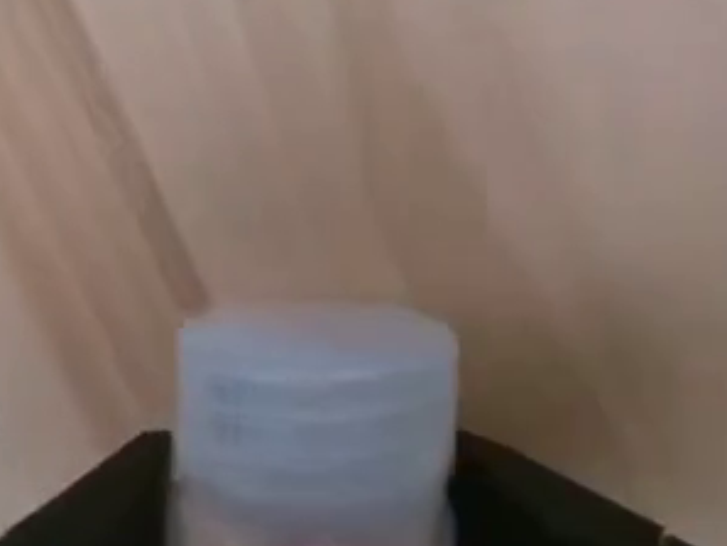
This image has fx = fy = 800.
the bottle at x=312, y=498 depth	3.3 in
pixel x=405, y=135 depth	4.1 in
pixel x=493, y=434 depth	4.3 in
pixel x=348, y=23 depth	4.1 in
